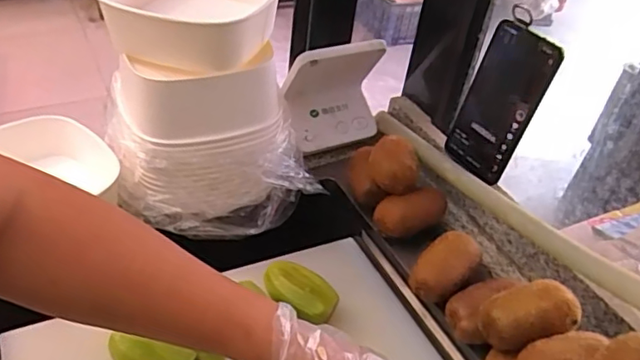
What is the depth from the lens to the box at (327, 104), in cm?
66.5
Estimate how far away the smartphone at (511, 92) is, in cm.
57.9
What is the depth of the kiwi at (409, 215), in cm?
59.5
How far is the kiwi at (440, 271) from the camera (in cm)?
54.1
